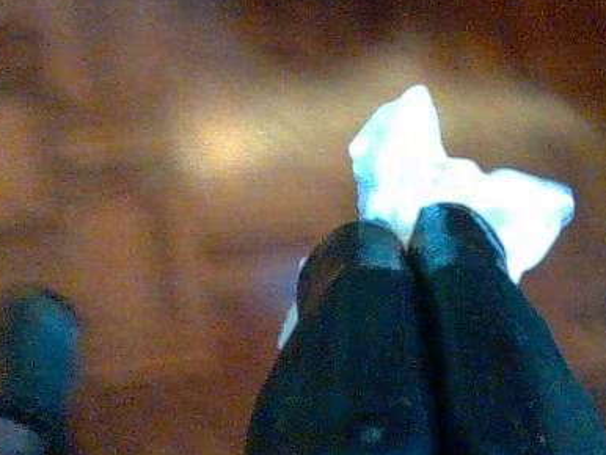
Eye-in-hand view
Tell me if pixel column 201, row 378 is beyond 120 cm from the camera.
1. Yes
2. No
2
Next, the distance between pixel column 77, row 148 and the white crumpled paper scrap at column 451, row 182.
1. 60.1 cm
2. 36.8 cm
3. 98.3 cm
1
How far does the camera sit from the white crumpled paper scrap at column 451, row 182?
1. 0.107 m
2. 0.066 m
1
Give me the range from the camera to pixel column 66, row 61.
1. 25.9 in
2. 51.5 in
1
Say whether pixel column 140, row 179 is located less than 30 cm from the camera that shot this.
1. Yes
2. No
2
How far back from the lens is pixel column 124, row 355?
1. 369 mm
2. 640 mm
2
